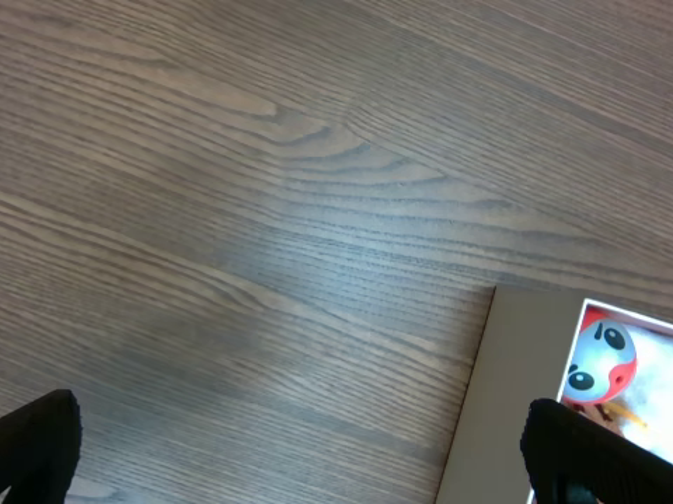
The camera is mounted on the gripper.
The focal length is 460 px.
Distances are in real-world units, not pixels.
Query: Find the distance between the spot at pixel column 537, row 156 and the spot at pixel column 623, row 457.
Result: about 12.7 inches
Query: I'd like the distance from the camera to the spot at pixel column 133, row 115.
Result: about 11.8 inches
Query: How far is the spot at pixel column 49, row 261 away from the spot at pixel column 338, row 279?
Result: about 7.7 inches
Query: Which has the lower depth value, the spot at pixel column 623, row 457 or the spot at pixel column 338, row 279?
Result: the spot at pixel column 623, row 457
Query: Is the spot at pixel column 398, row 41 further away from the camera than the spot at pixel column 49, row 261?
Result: yes
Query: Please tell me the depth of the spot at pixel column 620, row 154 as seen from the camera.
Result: about 14.5 inches
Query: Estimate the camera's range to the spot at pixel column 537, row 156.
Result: about 14.0 inches
